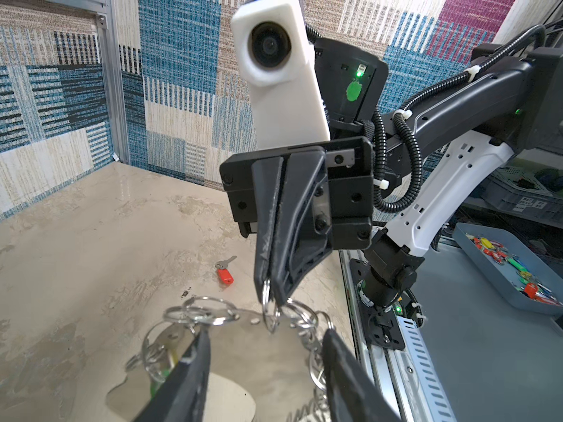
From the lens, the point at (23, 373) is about 274mm away.
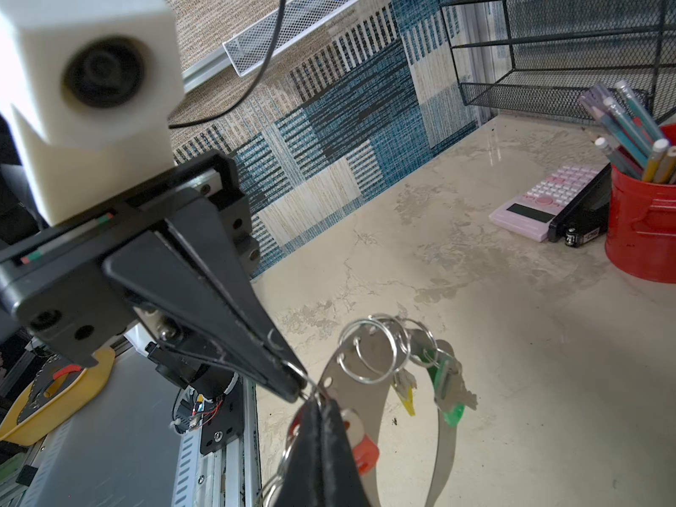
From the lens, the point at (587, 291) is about 338mm away.
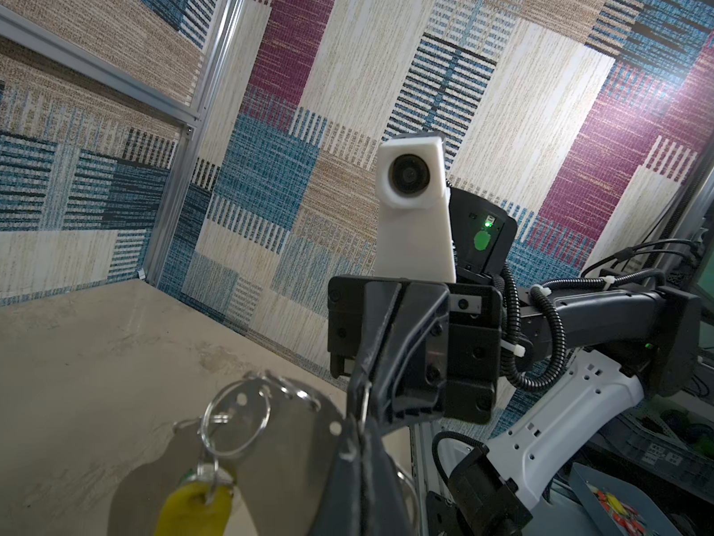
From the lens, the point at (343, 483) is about 70mm away.
